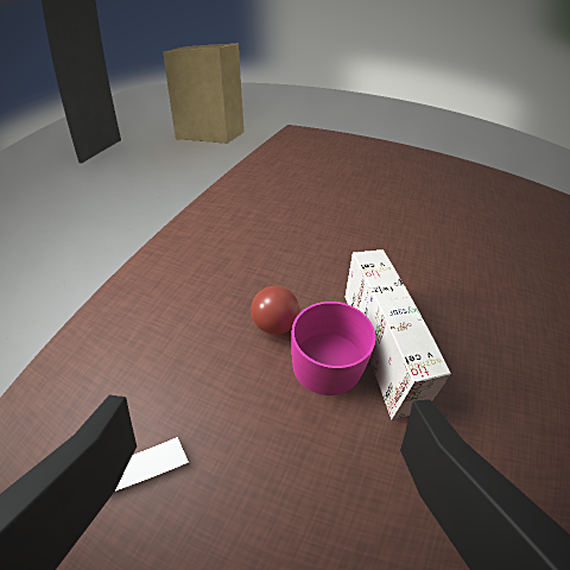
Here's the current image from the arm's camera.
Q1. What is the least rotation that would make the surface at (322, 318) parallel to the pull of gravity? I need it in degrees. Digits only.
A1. 2

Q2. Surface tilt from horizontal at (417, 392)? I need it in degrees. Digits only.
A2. 90

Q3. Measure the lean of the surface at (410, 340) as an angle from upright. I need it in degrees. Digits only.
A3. 90

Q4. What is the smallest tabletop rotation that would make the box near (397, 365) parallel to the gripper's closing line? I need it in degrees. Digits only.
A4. 81

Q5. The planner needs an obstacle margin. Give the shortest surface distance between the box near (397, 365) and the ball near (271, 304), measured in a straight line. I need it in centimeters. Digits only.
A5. 5

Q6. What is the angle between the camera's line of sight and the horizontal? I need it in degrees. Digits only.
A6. 44

